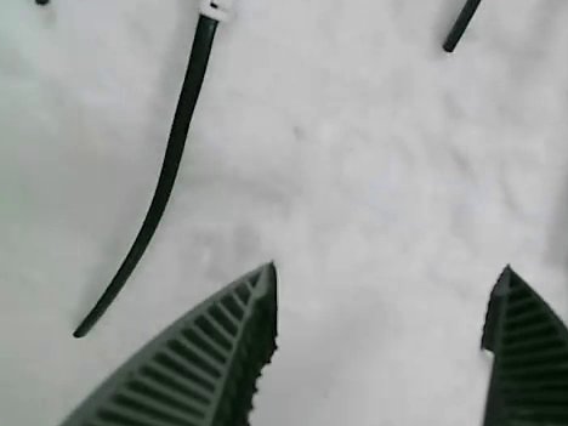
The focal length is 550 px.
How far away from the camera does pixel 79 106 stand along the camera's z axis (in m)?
0.168

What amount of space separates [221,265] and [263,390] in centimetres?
5.9

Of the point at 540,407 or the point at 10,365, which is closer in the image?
the point at 540,407

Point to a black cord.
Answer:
(171, 162)

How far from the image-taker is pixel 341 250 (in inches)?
7.39

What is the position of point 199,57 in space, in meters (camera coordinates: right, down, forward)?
(-0.023, -0.042, 0.149)

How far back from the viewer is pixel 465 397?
21.7 cm

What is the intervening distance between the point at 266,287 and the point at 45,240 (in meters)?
0.109

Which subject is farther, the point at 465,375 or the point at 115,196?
the point at 465,375

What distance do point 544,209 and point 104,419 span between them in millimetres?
148

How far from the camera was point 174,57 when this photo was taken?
16.0 centimetres

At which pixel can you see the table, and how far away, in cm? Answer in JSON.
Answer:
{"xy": [347, 172], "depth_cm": 17.4}

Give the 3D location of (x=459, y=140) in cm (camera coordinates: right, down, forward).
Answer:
(5.4, -2.3, 16.7)

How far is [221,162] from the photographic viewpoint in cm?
17.4

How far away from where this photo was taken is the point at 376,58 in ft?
0.513

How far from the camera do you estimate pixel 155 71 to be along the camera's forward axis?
162 mm

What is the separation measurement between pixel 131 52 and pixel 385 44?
0.073m

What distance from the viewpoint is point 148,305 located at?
0.202 metres

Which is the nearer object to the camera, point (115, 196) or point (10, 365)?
point (115, 196)
